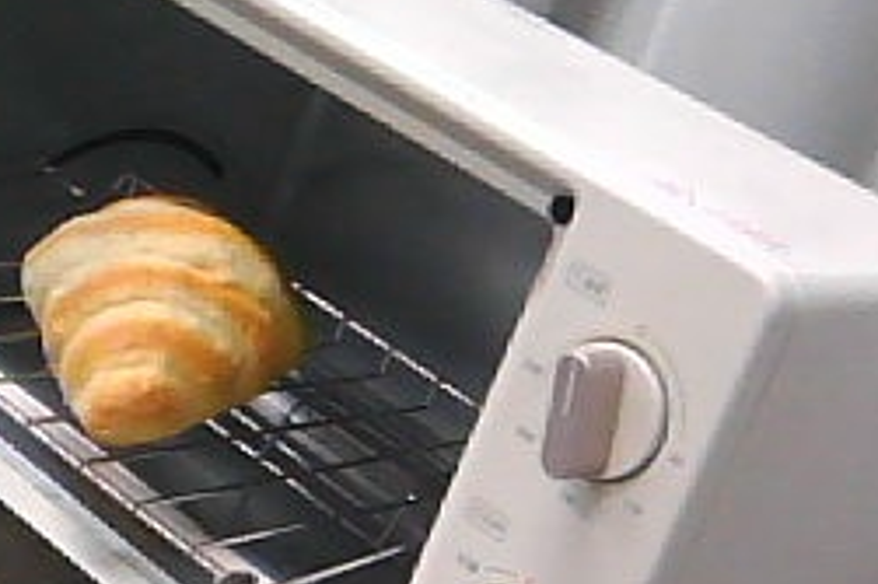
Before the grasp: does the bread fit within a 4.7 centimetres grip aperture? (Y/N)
N

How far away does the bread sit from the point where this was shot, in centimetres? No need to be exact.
49 centimetres

